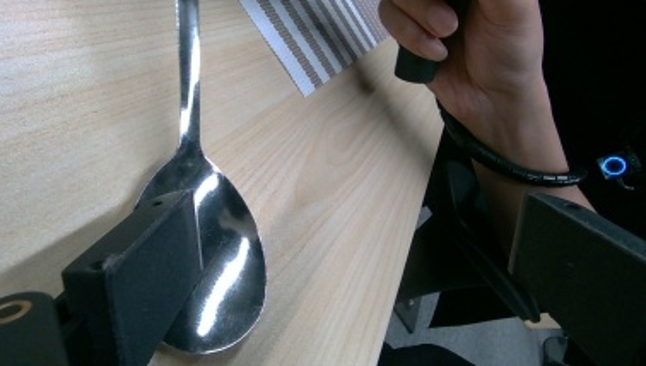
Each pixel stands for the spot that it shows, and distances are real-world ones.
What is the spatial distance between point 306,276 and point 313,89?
99 mm

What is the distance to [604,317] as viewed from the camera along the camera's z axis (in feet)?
0.23

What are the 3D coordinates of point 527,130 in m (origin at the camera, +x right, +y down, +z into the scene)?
(0.136, -0.035, 0.245)

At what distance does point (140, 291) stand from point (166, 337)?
0.077 feet

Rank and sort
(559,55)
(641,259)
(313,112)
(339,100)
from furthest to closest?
(559,55) → (339,100) → (313,112) → (641,259)

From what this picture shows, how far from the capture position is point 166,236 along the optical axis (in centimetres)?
7.1

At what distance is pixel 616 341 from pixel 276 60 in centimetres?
15.7

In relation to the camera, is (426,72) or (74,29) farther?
(426,72)

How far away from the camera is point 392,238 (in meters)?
0.19

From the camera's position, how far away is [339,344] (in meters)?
0.13

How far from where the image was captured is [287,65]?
0.592ft

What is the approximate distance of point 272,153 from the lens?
0.15 meters

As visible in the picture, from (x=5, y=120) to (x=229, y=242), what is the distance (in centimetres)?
5.6

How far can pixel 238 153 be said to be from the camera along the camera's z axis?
0.434 feet

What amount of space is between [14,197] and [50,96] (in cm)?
2.8

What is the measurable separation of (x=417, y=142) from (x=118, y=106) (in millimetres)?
223

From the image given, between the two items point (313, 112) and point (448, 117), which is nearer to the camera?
point (313, 112)

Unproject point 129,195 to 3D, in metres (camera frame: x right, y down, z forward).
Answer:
(-0.050, 0.003, 0.096)

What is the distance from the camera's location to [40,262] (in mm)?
76

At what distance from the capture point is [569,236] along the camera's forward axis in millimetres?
79

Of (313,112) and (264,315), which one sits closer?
(264,315)

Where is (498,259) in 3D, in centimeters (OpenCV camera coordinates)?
(16.7, 7.2, 35.2)

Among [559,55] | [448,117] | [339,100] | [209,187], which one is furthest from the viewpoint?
[559,55]
